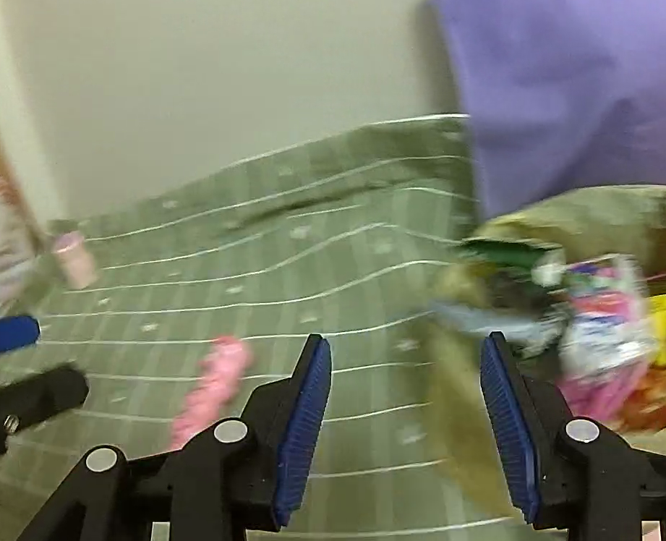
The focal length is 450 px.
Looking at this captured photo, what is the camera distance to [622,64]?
11.17 inches

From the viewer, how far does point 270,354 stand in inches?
16.34

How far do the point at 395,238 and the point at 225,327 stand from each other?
0.197 metres

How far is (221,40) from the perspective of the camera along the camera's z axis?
436mm

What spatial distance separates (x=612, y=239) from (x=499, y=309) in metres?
0.103

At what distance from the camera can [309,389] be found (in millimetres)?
100

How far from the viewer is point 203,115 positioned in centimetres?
49.4

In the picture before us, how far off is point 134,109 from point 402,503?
51.2 cm

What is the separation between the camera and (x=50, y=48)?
0.451 m

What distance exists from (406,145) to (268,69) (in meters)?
0.176

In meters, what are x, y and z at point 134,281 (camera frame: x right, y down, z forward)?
(-0.265, 0.019, 0.555)

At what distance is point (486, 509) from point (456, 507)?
2.0cm

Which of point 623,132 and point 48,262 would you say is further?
point 48,262

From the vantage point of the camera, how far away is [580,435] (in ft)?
0.226

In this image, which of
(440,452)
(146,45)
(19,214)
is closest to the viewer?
(440,452)

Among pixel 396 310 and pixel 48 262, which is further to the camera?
pixel 48 262

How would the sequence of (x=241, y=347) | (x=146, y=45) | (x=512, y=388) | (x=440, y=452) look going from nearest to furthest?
(x=512, y=388)
(x=440, y=452)
(x=241, y=347)
(x=146, y=45)

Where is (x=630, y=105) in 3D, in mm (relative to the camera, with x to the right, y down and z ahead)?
(240, -133, 288)

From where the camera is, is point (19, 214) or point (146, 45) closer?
point (146, 45)

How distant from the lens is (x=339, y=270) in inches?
17.55

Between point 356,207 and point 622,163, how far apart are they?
10.54 inches

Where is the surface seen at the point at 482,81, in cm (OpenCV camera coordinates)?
(13.1, -16.9, 36.0)

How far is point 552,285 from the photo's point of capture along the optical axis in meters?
0.234
